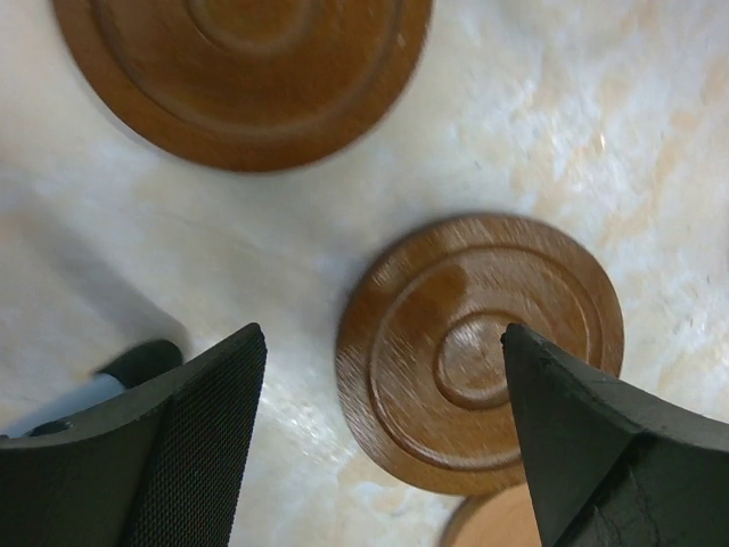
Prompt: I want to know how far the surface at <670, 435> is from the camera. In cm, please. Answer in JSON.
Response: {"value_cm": 6.7}

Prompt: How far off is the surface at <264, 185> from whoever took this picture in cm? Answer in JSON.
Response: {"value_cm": 16.6}

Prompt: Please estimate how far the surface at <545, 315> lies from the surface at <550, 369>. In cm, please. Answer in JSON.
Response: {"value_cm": 7.8}

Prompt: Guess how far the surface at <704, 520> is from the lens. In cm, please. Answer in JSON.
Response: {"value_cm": 5.8}

